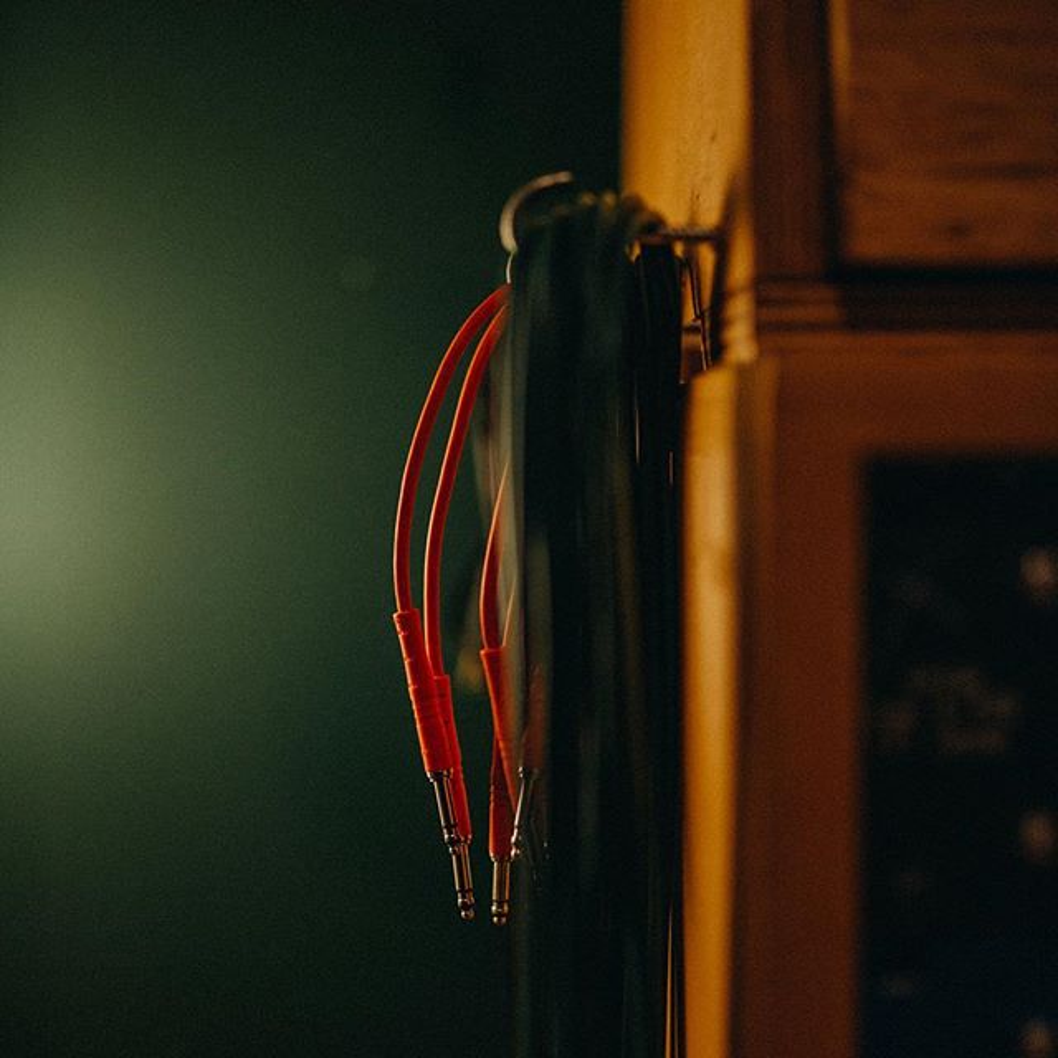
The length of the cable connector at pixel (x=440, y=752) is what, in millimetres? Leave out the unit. 78
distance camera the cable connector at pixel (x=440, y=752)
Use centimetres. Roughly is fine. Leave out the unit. 36
